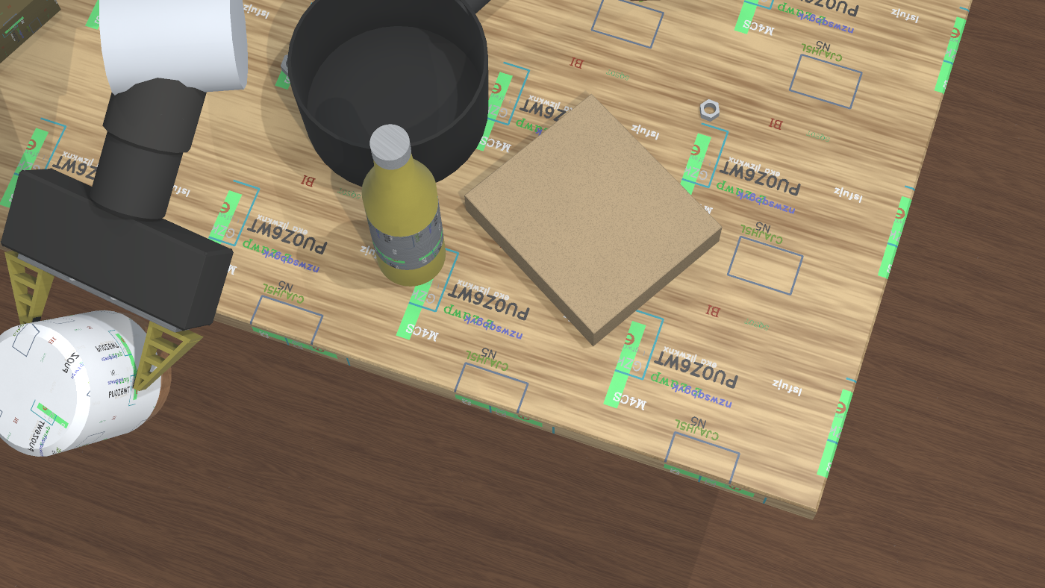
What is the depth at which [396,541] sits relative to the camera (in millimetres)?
2397

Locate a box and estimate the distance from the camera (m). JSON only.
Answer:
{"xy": [593, 219], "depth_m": 1.606}

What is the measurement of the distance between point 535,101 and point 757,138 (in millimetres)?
200

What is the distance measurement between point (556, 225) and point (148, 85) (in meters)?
0.497

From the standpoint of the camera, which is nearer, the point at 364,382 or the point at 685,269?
the point at 685,269

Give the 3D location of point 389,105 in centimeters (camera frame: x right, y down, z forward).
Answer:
(-11.9, -16.8, 168.0)

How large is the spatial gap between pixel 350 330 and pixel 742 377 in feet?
1.101

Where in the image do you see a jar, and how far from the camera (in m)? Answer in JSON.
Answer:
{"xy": [75, 381], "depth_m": 1.204}

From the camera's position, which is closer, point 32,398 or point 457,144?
point 32,398

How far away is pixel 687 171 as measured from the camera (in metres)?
1.658

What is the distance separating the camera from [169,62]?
1.181 metres

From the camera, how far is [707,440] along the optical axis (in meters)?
1.574

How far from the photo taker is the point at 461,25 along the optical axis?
1.653 meters

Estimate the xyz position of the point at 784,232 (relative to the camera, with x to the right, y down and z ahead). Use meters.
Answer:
(0.227, -0.053, 1.637)

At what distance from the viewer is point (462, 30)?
1660mm

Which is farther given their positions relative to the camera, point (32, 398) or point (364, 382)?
point (364, 382)

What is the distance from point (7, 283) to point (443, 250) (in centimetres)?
110.9

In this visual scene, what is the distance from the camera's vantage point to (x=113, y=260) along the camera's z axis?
122.7cm

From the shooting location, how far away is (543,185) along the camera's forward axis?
161.8 centimetres
